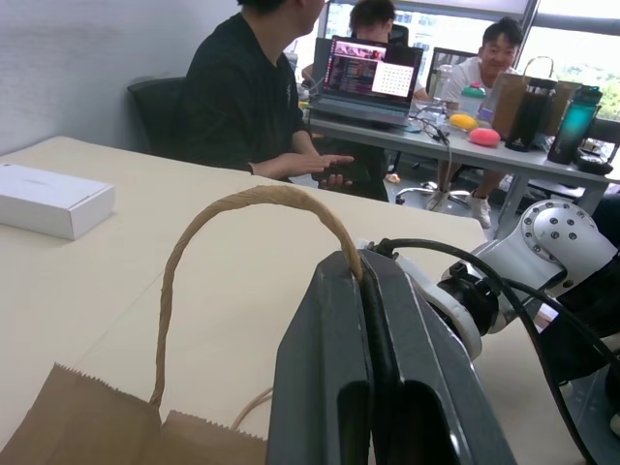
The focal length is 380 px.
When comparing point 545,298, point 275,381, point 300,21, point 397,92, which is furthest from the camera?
point 397,92

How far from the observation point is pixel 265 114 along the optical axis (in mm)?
999

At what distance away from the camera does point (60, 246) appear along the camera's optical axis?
503mm

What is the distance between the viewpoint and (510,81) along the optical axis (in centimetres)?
117.1

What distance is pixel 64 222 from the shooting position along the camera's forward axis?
0.514 m

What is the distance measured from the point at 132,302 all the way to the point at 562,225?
1.398 feet

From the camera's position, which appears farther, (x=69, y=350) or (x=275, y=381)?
(x=69, y=350)

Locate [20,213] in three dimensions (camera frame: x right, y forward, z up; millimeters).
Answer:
(-400, 528, 30)

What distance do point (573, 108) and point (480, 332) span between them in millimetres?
1135

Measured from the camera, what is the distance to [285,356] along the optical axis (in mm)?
65

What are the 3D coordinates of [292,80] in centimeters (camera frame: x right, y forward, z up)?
(-4.7, 108.9, 44.0)

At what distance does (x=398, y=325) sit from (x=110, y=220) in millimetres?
601

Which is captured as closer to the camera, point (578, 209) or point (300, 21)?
point (578, 209)

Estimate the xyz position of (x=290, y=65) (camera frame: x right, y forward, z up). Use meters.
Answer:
(-0.052, 1.069, 0.476)

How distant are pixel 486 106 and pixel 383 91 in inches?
15.06

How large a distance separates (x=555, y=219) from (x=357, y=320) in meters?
0.302

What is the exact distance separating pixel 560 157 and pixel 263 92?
0.928 metres

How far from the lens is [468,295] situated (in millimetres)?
287

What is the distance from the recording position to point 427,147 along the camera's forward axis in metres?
1.160

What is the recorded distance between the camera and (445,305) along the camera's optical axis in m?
0.270

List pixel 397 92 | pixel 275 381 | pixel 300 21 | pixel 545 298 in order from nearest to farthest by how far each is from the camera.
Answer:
pixel 275 381 < pixel 545 298 < pixel 300 21 < pixel 397 92

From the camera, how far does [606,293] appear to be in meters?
0.290
